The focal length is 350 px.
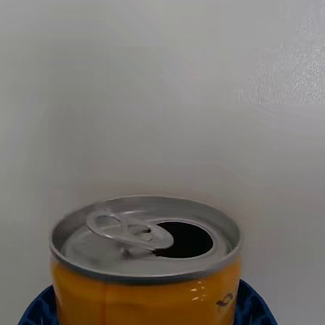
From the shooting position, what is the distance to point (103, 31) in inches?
4.84

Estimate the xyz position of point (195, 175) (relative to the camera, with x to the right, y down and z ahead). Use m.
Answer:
(0.012, 0.005, 0.127)

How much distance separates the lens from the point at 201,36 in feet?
0.388

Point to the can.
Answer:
[144, 313]

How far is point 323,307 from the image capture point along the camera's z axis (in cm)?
12.8

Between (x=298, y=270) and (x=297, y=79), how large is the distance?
6.7 centimetres

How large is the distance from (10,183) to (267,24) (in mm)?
113

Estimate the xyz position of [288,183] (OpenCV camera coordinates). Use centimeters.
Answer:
(4.3, 0.7, 12.2)

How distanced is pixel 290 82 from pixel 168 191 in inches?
2.20

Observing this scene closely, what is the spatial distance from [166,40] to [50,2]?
45mm

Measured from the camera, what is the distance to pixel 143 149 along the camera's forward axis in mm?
128

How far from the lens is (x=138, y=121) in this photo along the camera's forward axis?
4.99 inches

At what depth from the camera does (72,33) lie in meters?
0.125

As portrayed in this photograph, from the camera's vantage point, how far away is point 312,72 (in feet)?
0.376

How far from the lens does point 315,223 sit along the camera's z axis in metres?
0.123
